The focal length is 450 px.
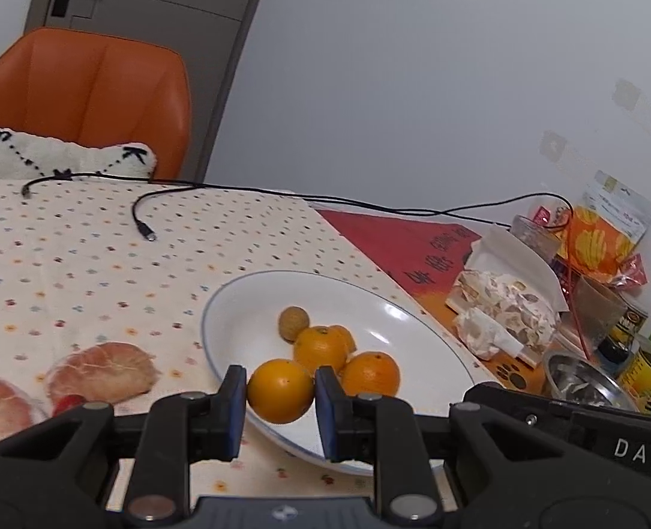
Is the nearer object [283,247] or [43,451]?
[43,451]

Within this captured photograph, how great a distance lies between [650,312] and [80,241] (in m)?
0.913

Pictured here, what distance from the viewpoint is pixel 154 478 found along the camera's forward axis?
65mm

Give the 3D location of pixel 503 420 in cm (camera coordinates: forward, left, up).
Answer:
(9.2, -4.1, -3.5)

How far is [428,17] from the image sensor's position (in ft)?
3.441

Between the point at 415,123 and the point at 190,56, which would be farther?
the point at 190,56

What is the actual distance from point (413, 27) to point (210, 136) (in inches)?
42.49

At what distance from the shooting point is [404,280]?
1.873 ft

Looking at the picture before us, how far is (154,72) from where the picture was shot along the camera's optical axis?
0.805 meters

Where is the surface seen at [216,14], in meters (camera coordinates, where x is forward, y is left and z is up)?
(1.566, 0.418, 1.013)

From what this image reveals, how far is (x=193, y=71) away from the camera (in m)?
1.646

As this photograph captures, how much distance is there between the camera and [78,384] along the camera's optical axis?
217mm

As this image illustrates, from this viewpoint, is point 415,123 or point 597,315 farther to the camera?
point 415,123

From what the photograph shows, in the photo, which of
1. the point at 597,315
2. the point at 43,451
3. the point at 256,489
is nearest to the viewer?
the point at 43,451

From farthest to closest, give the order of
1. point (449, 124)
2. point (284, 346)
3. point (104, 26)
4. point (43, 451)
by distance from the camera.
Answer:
point (104, 26)
point (449, 124)
point (284, 346)
point (43, 451)

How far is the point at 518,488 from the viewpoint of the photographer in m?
0.061

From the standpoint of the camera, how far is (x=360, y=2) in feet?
3.996

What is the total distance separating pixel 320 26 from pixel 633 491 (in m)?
1.547

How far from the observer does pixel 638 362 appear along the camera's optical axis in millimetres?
436

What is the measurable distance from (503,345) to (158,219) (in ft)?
1.298

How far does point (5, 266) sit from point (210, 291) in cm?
18.0

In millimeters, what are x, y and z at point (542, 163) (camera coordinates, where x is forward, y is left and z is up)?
(860, -466, 215)

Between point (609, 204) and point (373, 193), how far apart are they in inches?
25.59
